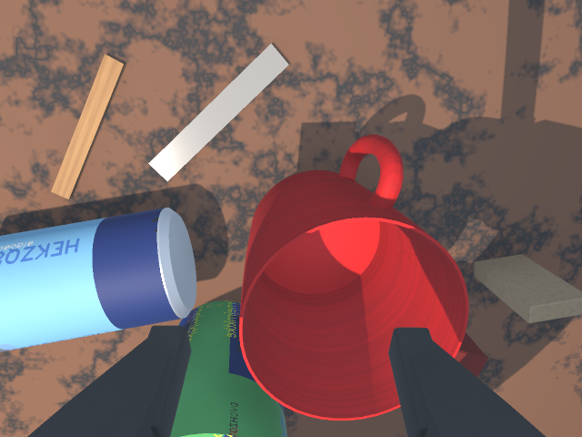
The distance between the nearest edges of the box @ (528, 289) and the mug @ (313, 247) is 3 inches.
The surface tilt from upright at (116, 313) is 72°.
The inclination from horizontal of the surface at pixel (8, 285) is 28°.
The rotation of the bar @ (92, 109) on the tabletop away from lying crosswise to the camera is 61°.
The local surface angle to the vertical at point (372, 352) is 2°.
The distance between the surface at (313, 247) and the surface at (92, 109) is 6 inches.
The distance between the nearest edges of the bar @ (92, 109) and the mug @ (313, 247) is 4 inches.
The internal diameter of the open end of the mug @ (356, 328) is 4 inches.
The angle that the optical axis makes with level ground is 71°.
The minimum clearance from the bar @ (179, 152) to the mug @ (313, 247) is 2 inches.
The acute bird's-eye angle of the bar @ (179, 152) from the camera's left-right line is 42°.
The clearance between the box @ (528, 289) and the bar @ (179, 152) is 8 inches.
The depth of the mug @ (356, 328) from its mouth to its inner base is 4 inches.
